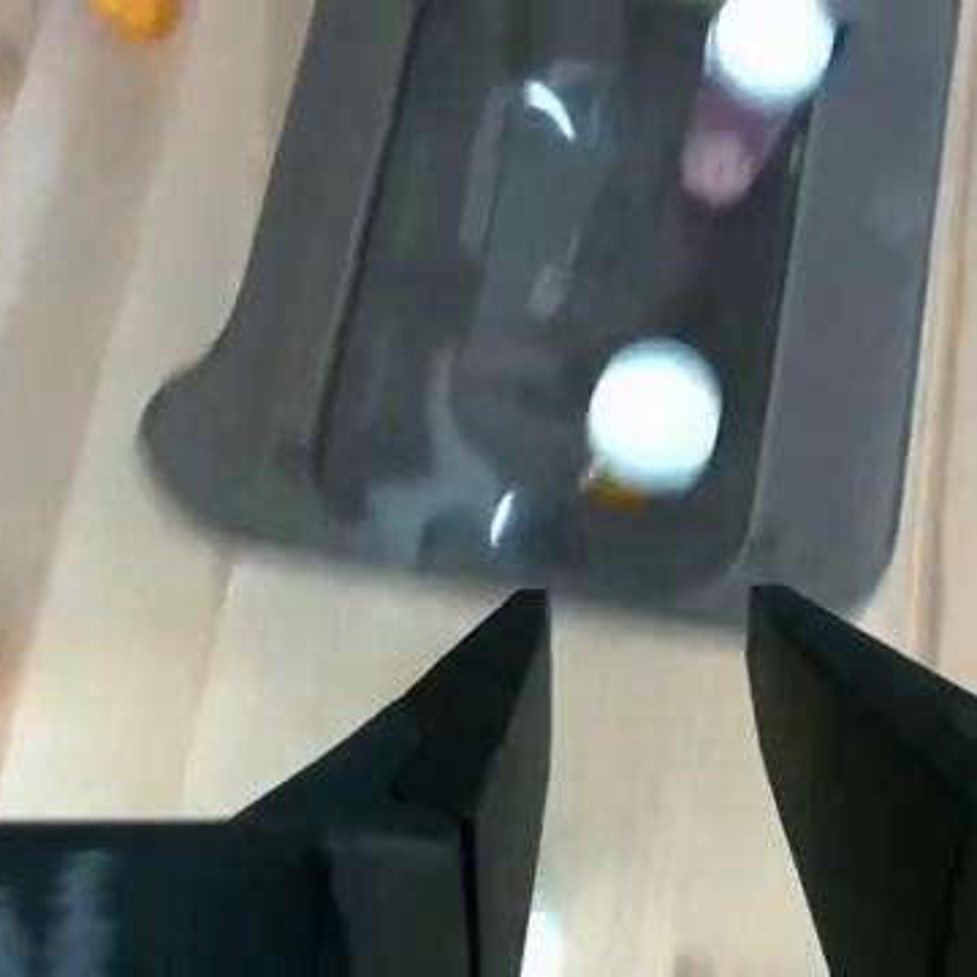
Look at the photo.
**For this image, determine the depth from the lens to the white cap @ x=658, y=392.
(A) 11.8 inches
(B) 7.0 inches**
B

